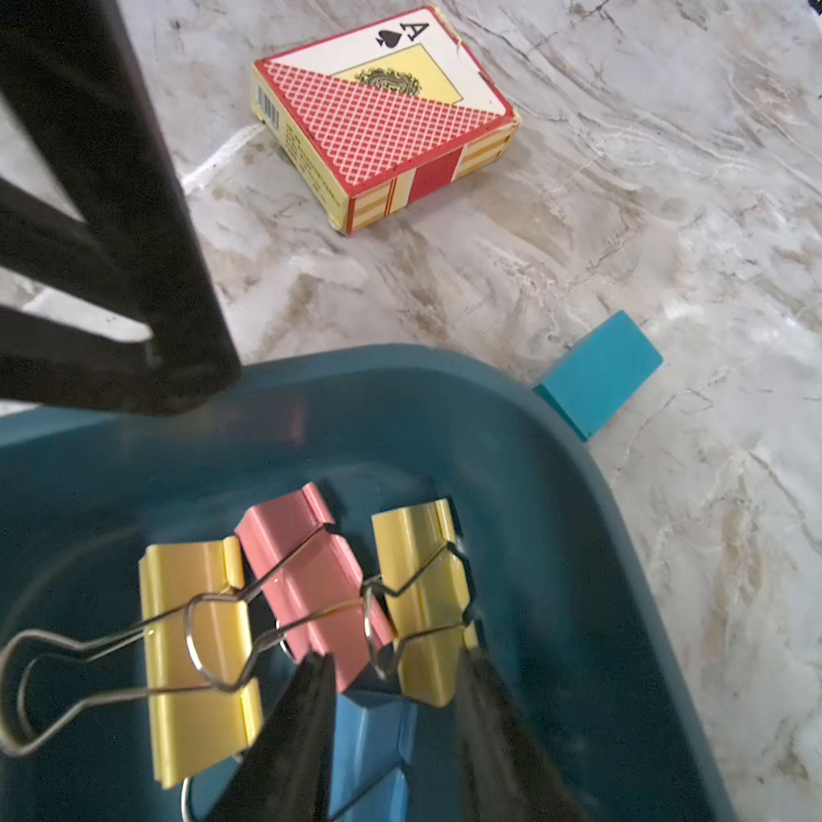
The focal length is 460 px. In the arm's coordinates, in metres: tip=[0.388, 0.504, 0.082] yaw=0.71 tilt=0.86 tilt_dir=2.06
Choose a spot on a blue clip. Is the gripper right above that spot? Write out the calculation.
Blue clip: pixel (371, 741)
Where the gripper would land: (367, 654)
Gap right in the picture ≈ 0.001 m
Gap up in the picture ≈ -0.020 m
Picture right, in the arm's axes = (cos(yaw), sin(yaw)) = (cos(0.71), sin(0.71)) = (0.758, 0.652)
Picture up, in the arm's axes = (-sin(yaw), cos(yaw)) = (-0.652, 0.758)
Move = gap right · picture right + gap up · picture up = 0.001 · (0.758, 0.652) + (-0.020) · (-0.652, 0.758) = (0.014, -0.015) m
Target = tip + move = (0.388, 0.504) + (0.014, -0.015) = (0.402, 0.489) m
Length of the move = √(0.014² + (-0.015)²) = 0.021 m
Lined up (within 0.02 m)? 0.021 ≥ 0.02, so no
